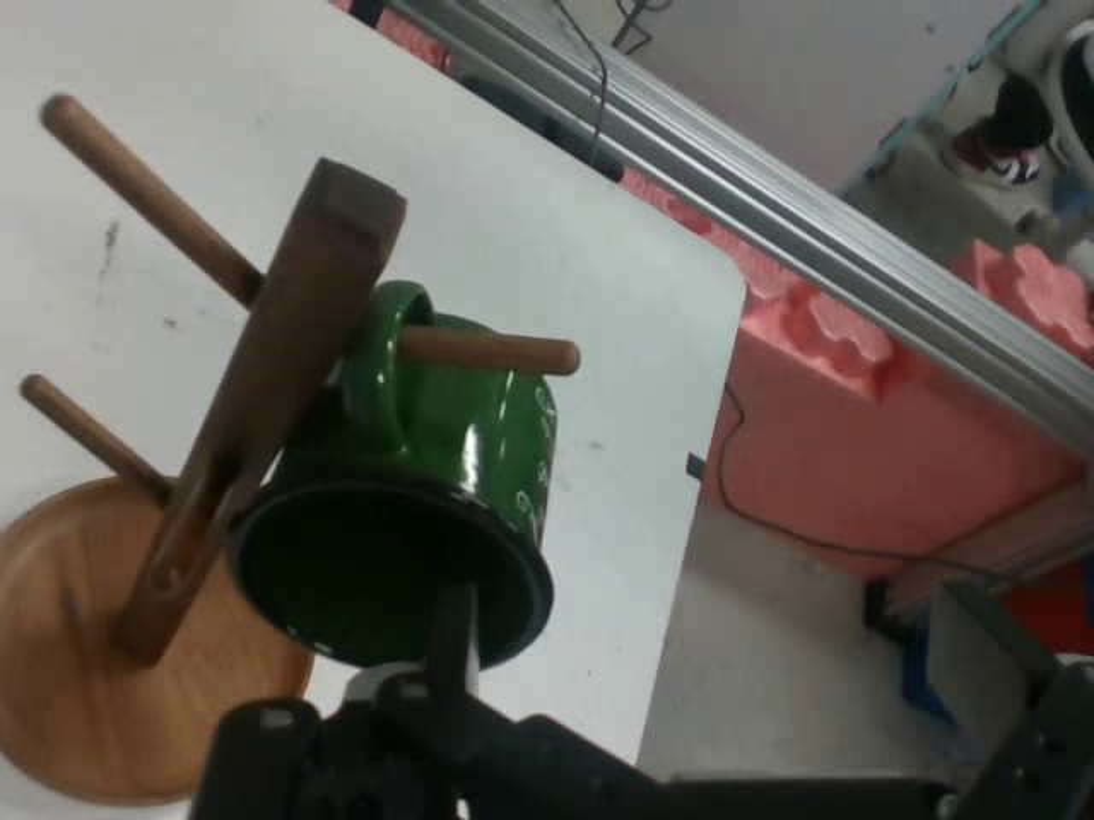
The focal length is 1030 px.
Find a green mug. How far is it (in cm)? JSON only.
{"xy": [382, 520], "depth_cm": 33.9}
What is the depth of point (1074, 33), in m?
1.60
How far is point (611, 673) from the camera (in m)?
0.57
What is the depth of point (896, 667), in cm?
149.2
